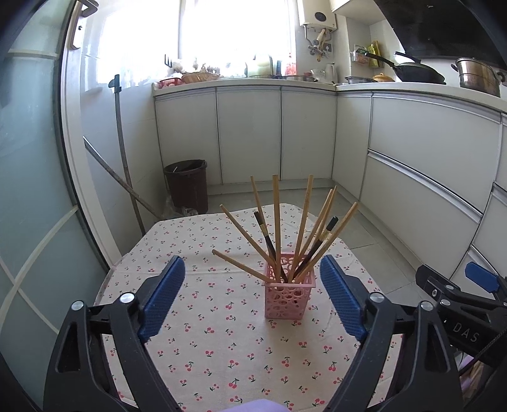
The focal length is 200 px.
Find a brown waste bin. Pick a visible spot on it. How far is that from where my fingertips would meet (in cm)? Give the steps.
Where the fingertips would meet: pixel (252, 258), depth ≈ 13.1 cm
Brown waste bin: pixel (186, 185), depth ≈ 100.6 cm
Ahead = object depth − fingertip depth = 100.6 − 13.1 = 87.5 cm
Right of the fingertips ≈ -35.7 cm
Down from the fingertips ≈ -15.2 cm
Distance = √(ahead² + right² + down²) = √(87.5² + (-35.7)² + (-15.2)²) = 95.7 cm
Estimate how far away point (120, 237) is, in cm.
65.7
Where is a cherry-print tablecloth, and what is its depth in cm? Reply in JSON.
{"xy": [221, 348], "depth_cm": 25.6}
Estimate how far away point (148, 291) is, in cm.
7.4
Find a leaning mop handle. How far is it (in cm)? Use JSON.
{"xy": [122, 152], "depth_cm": 57.4}
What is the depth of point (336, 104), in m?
1.137
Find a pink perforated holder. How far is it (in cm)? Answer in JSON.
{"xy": [289, 295], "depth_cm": 27.2}
